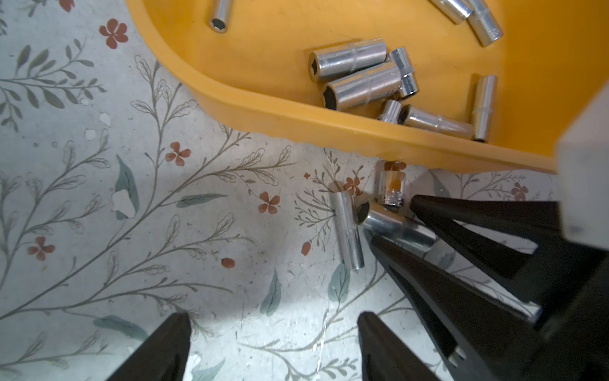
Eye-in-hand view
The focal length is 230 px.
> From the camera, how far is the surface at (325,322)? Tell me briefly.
The camera is 15.0 cm from the surface at (325,322).
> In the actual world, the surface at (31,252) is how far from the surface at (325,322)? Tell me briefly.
Just about 17.2 cm.
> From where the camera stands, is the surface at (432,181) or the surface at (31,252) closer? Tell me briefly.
The surface at (31,252) is closer.
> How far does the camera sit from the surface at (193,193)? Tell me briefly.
It's about 13.7 cm away.
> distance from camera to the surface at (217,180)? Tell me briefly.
It's roughly 14.1 cm from the lens.
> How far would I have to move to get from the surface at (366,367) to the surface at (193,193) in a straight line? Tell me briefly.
Looks like 11.8 cm.
